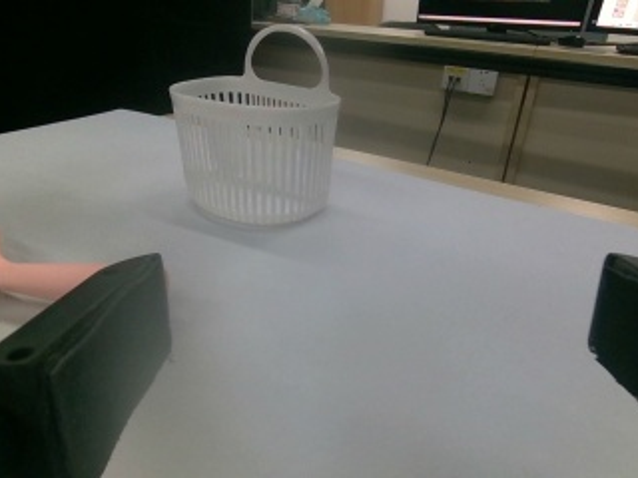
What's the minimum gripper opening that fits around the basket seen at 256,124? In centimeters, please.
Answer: I'd put it at 12.3 centimeters.
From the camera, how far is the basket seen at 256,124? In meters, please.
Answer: Depth: 0.297 meters.
